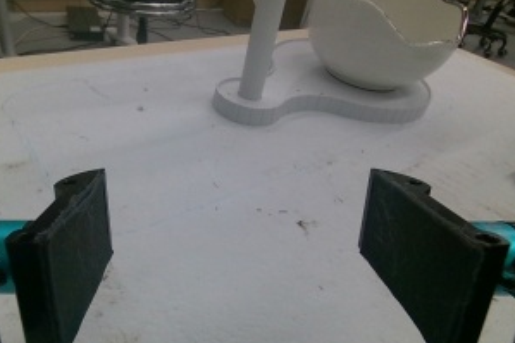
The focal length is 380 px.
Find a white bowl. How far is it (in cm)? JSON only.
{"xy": [386, 26], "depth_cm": 29.6}
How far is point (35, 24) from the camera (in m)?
2.097
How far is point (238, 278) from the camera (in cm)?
18.7
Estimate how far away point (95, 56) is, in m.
0.364
